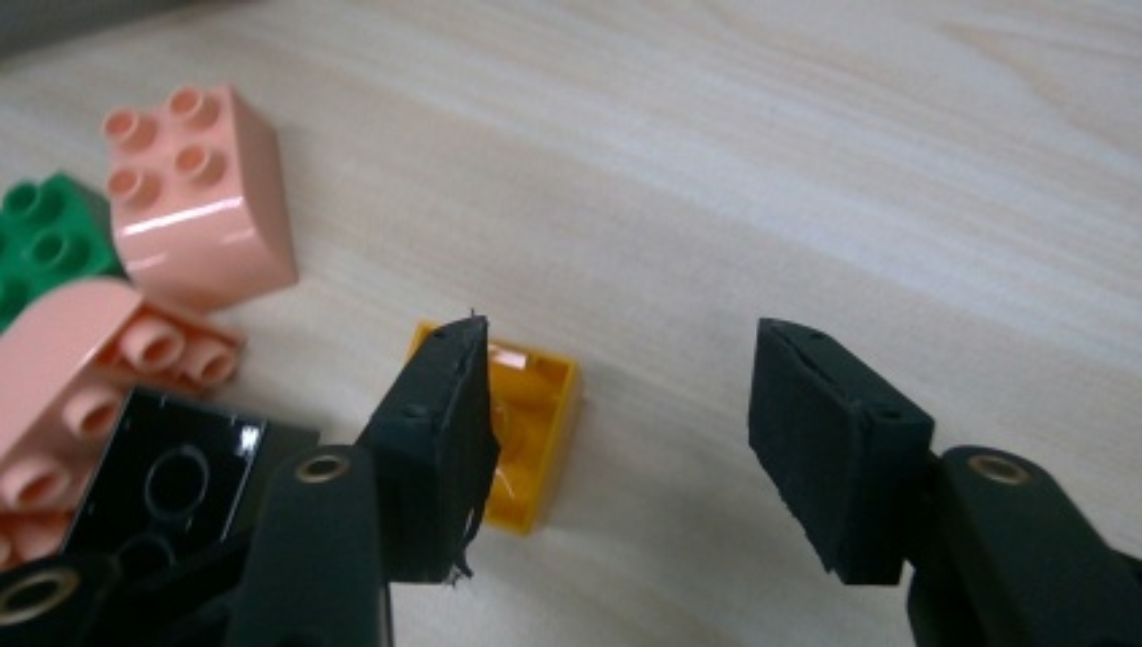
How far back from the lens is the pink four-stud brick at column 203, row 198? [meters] 0.131 meters or so.
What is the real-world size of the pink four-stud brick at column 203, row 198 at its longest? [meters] About 0.052 meters.
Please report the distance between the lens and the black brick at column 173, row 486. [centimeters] The depth is 11.0 centimeters.
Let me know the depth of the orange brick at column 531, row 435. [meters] Close to 0.106 meters.
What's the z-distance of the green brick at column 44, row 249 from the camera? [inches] Roughly 5.1 inches from the viewpoint.
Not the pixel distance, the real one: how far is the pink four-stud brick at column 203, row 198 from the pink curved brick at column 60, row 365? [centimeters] Around 4.4 centimeters, point to point.
